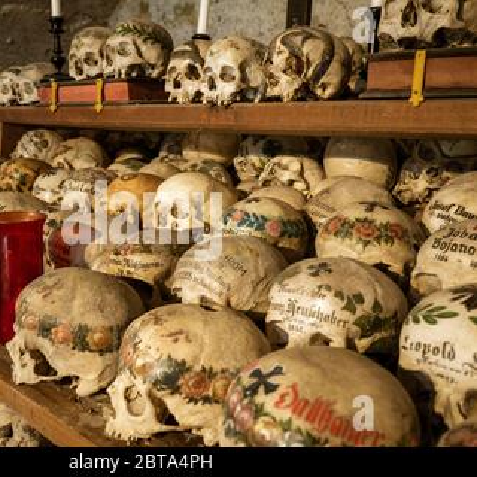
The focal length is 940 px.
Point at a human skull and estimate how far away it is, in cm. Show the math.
Position in the image: (315, 394)
Endpoints: (225, 400), (413, 406)
Size in pixels = sqrt((413 - 225)**2 + (406 - 400)**2) = 188 px
Physical size ~ 17.1 cm
Depth = focal length * physical size / size in pixels = 940 * 17.1 / 188 = 85.5 cm
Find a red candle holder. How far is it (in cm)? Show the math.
Position in the image: (14, 263)
Endpoints: (2, 343), (21, 212)
Size in pixels = sqrt((21 - 2)**2 + (343 - 212)**2) = 132 px
Physical size ~ 16.9 cm
Depth = focal length * physical size / size in pixels = 940 * 16.9 / 132 = 120.3 cm
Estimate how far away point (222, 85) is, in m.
1.30
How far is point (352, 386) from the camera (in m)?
0.86
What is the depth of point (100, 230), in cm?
129.8
